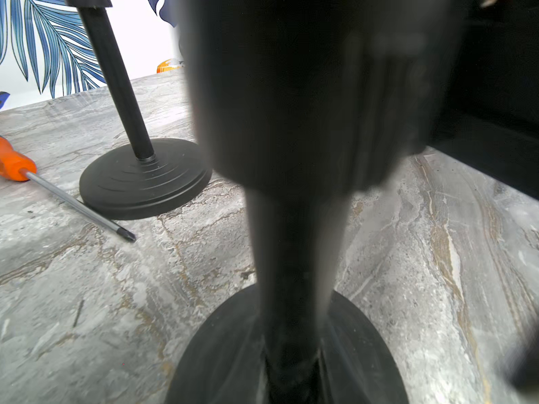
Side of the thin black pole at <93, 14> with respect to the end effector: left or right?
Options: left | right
left

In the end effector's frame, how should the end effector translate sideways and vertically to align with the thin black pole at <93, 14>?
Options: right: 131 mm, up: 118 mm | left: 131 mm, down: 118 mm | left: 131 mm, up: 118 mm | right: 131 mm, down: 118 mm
left: 131 mm, up: 118 mm

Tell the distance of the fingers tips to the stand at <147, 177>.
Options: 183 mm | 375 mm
183 mm

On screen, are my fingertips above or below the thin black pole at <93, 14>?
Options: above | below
below

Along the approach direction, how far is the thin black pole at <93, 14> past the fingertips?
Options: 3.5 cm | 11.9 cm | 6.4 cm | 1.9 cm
11.9 cm

